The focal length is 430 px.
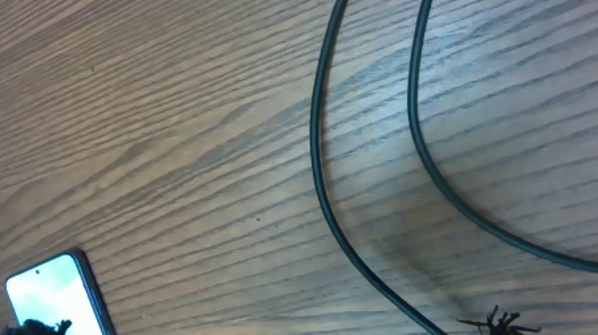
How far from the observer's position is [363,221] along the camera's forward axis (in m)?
0.226

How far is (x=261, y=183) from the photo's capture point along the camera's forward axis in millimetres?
242

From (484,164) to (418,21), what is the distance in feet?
0.248

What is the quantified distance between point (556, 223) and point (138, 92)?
236 mm

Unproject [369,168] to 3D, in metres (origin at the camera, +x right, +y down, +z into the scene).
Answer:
(0.036, 0.001, 0.224)

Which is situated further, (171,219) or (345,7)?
(171,219)

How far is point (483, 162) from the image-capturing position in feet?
0.685

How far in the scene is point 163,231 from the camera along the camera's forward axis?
261mm

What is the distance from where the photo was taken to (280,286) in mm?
241

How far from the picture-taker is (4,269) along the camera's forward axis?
11.95 inches

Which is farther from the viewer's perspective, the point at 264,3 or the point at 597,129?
the point at 264,3

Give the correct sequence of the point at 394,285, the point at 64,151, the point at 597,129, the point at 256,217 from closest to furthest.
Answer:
the point at 597,129
the point at 394,285
the point at 256,217
the point at 64,151

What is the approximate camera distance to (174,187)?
0.258 meters

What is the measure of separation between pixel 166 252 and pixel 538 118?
0.214 metres

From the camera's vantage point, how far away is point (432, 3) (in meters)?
0.212

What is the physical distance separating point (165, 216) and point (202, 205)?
2.7 cm

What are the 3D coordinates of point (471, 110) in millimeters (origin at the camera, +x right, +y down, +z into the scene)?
(81, -27, 210)

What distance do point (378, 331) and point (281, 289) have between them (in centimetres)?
5.7

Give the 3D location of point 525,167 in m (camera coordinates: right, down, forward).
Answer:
(0.105, 0.000, 0.204)

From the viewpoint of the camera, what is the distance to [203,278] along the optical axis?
0.255 m

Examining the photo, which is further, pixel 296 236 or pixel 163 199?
pixel 163 199

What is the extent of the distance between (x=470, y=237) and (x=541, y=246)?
0.031 m

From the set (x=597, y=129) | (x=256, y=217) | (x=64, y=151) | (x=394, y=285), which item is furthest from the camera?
(x=64, y=151)
